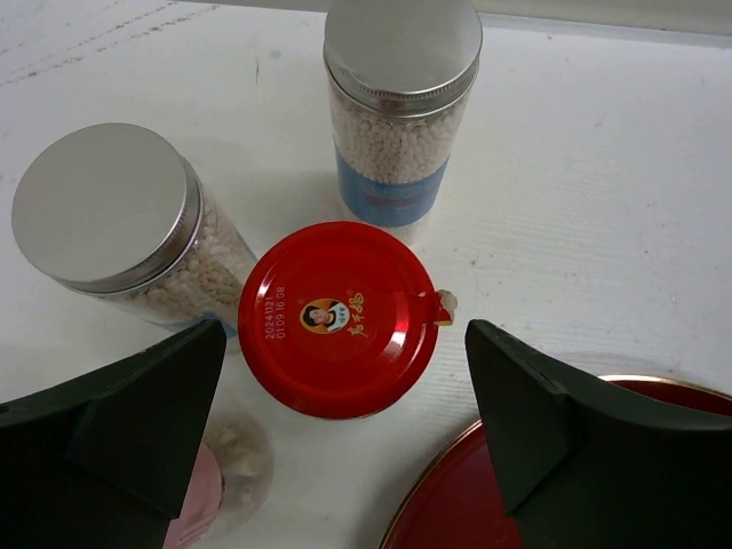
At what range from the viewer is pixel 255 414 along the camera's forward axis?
265 millimetres

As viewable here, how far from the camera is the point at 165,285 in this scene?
0.506ft

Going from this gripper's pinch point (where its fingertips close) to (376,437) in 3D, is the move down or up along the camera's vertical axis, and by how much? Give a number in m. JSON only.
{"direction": "down", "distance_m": 0.075}

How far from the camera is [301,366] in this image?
0.139 metres

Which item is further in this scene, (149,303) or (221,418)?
(221,418)

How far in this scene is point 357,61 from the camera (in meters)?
0.158

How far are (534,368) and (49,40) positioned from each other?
1.430 feet

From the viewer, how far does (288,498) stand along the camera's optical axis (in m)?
0.251

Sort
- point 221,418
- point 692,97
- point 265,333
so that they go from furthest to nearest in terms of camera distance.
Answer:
point 692,97 > point 221,418 > point 265,333

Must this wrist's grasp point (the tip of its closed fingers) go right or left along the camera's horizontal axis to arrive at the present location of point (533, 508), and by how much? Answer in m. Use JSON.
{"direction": "right", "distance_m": 0.042}

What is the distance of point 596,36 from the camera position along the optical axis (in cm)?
34.6

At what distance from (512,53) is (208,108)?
0.235 metres

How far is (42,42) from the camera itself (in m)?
0.351

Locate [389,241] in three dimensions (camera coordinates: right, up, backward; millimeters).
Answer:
(11, 13, -152)

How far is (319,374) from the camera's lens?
13.9 cm

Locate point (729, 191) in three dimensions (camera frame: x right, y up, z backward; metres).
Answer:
(0.255, 0.061, -0.303)

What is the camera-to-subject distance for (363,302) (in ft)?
0.474

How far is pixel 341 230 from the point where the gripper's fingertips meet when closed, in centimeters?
3.4

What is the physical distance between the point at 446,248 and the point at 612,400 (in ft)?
0.720

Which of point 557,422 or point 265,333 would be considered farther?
point 265,333

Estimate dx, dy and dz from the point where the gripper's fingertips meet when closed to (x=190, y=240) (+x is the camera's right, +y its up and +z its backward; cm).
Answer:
(-5.2, 3.0, 0.0)

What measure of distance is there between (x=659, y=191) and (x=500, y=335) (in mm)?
258

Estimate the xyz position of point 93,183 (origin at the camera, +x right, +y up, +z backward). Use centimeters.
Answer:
(-8.6, 3.2, -14.4)

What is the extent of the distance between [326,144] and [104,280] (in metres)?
0.214

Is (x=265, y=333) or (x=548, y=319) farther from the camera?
(x=548, y=319)

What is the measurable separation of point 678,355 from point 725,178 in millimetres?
135

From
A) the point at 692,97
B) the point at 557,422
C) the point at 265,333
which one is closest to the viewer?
the point at 557,422
